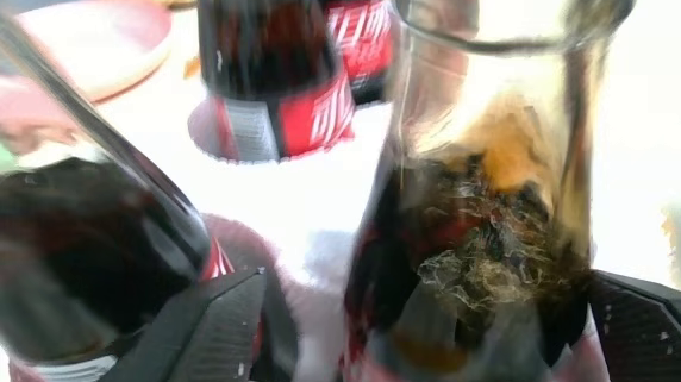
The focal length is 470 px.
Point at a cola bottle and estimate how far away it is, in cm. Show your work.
Pixel: (274, 74)
Endpoints: (202, 70), (332, 39)
Size in pixels = sqrt((332 - 202)**2 + (70 - 39)**2) = 134 px
Physical size ~ 4.8 cm
Distance = focal length * physical size / size in pixels = 470 * 4.8 / 134 = 16.8 cm
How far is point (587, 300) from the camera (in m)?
0.096
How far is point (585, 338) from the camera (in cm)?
9.7
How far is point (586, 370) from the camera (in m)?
0.100
